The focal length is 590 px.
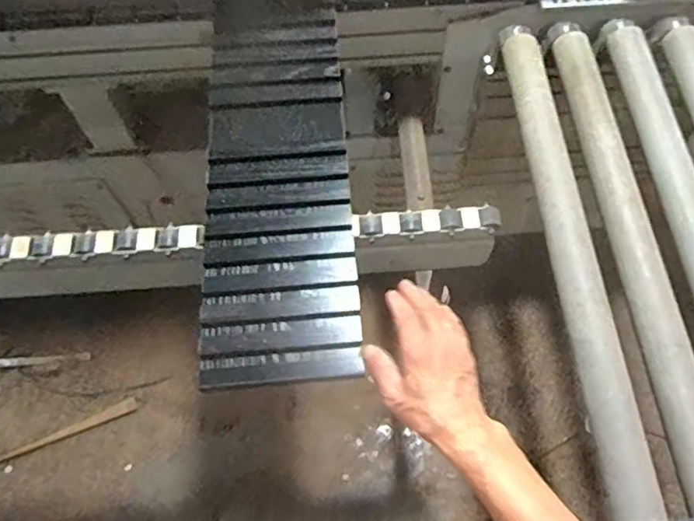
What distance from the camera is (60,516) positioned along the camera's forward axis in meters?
1.490

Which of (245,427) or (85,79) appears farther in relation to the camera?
(245,427)

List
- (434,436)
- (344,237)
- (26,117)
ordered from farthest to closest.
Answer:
(26,117) > (344,237) > (434,436)

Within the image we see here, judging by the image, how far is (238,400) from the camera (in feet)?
5.107

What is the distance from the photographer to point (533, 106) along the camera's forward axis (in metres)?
0.808

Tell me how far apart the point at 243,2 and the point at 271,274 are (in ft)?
1.457

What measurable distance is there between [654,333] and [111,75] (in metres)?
0.922

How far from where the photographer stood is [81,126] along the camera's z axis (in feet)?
3.679

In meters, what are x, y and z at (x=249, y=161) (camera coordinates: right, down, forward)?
(-0.124, -0.127, 0.769)

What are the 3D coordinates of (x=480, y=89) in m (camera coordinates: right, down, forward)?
(0.230, -0.295, 1.008)

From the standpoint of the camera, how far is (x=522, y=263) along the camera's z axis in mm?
1696

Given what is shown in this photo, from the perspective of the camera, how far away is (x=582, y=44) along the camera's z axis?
864mm

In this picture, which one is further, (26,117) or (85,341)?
(85,341)

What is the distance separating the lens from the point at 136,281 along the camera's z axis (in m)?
0.788

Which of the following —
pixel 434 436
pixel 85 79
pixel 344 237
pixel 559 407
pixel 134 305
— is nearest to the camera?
pixel 434 436

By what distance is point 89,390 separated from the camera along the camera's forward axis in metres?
1.610

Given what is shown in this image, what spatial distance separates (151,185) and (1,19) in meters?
0.438

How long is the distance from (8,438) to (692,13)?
176.3 centimetres

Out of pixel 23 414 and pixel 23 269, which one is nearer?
pixel 23 269

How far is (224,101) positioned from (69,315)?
3.691 feet

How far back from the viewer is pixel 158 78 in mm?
1049

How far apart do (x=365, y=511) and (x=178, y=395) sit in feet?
1.870

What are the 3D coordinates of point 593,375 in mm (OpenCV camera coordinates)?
(276, 128, 648)
